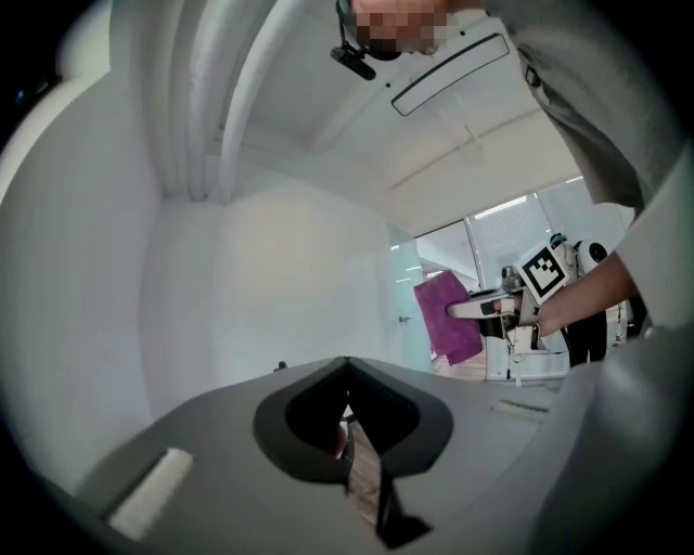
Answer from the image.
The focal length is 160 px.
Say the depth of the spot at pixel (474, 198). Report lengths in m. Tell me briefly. Measured from the camera, the spot at pixel (474, 198) is 1.87m away.
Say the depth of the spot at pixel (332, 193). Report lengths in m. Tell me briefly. Measured from the camera, the spot at pixel (332, 193) is 1.78m away.
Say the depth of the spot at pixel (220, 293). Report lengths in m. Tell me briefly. Measured from the camera, the spot at pixel (220, 293) is 1.00m away.
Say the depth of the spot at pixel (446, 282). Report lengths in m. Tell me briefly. Measured from the camera, the spot at pixel (446, 282) is 0.27m away.
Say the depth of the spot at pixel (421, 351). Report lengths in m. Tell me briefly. Measured from the camera, the spot at pixel (421, 351) is 2.28m away.
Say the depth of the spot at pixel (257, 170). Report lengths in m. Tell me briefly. Measured from the camera, the spot at pixel (257, 170) is 1.29m away.
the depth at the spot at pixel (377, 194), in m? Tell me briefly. Seen from the camera, the spot at pixel (377, 194) lies at a depth of 2.29m.
